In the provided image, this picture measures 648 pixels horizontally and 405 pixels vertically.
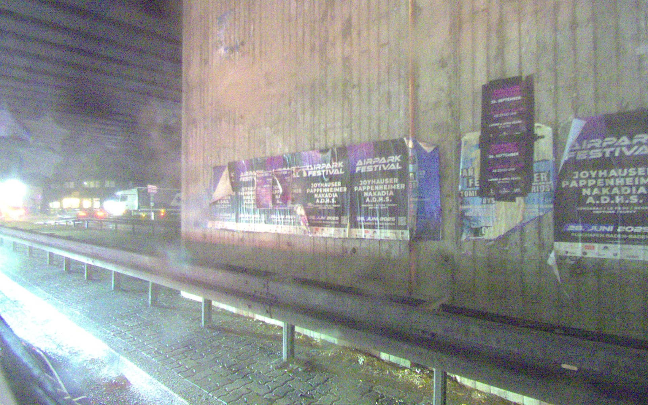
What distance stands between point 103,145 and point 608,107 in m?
22.4

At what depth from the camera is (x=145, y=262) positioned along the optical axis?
8396 mm

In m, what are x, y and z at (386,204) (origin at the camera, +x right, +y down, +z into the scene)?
(0.58, 0.02, 2.91)

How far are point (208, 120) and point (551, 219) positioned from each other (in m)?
4.05

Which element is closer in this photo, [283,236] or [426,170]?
[426,170]

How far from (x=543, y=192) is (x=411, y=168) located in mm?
923

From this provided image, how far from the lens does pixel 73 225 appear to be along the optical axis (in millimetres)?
21851

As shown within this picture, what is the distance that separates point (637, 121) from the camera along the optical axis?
6.23 feet

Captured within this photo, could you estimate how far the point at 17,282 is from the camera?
6187 millimetres

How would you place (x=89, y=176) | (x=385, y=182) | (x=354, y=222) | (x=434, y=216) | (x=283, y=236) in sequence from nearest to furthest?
1. (x=434, y=216)
2. (x=385, y=182)
3. (x=354, y=222)
4. (x=283, y=236)
5. (x=89, y=176)

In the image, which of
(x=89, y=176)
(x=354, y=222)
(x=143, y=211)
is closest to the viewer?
(x=354, y=222)

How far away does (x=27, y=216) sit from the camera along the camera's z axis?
4036cm

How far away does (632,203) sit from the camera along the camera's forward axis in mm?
1909

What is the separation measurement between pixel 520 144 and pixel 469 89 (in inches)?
21.2

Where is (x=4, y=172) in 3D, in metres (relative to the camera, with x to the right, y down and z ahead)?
(-44.01, -3.91, 47.12)

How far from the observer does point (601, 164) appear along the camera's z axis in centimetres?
203

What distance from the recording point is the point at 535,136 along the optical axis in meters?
2.20

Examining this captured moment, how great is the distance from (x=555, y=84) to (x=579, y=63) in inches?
6.1

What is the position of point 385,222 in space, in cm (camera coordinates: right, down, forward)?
(57, 18, 288)

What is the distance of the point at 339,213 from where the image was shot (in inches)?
126

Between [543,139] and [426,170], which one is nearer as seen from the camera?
[543,139]

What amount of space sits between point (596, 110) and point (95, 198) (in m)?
68.0

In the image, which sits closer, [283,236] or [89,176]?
[283,236]
